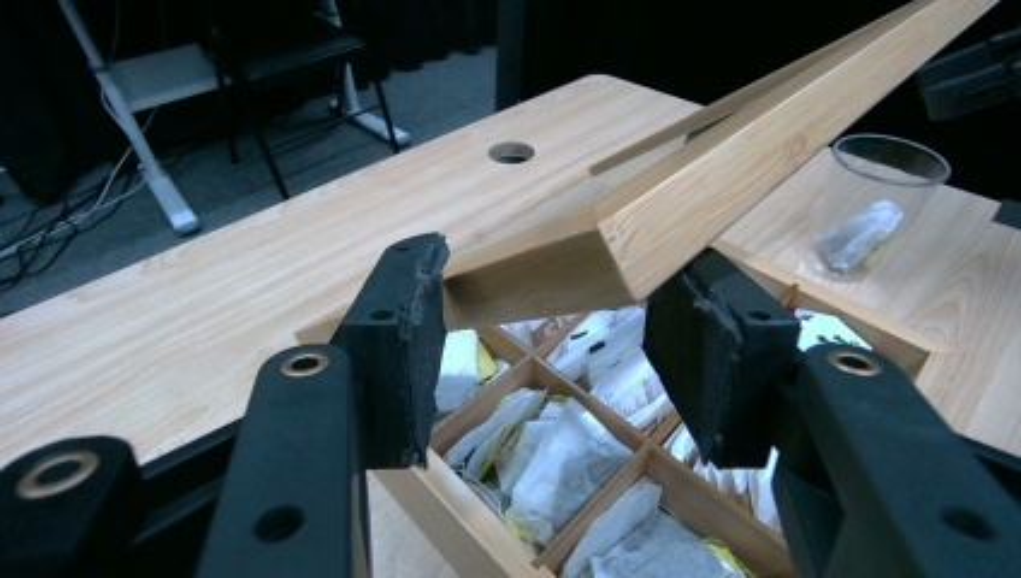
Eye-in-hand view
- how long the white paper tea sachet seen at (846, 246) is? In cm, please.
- I'd put the white paper tea sachet seen at (846, 246) at 6.1 centimetres.
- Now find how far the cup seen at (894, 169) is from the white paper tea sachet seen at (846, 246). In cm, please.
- My estimate is 6.1 centimetres.
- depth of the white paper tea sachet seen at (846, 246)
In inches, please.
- I'd say 15.1 inches.
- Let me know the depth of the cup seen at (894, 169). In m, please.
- 0.367 metres, roughly.
